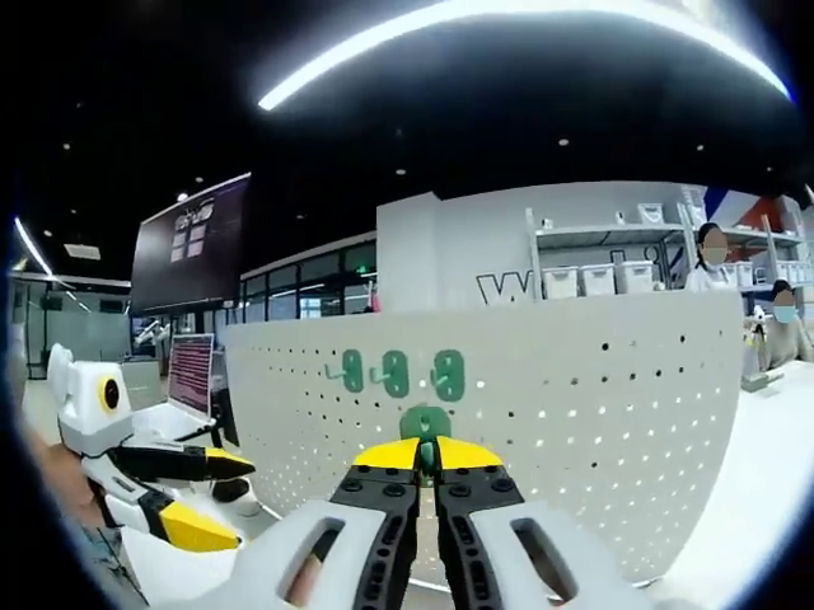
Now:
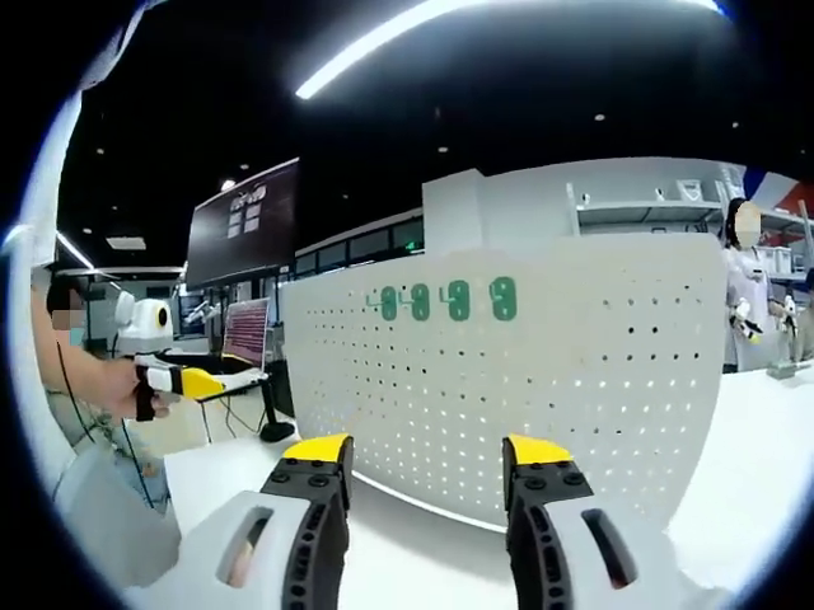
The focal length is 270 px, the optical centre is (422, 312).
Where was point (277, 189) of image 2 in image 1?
[225, 209]
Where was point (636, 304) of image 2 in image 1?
[665, 375]
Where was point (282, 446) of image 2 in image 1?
[240, 506]
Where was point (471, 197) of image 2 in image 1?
[426, 222]
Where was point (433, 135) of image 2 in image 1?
[391, 156]
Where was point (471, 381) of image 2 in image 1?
hidden
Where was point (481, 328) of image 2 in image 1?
[481, 411]
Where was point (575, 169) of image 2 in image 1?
[535, 193]
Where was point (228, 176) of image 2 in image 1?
[182, 188]
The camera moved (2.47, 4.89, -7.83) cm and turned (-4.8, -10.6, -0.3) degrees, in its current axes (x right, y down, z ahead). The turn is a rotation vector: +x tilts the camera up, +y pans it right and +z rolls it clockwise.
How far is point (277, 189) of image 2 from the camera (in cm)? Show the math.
Same point in image 1: (225, 209)
Lens distortion: too large to triangulate
Depth by eye ≈ 65.4 cm
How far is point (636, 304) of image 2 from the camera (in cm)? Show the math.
Same point in image 1: (665, 375)
Lens distortion: too large to triangulate
Depth by eye ≈ 18.9 cm
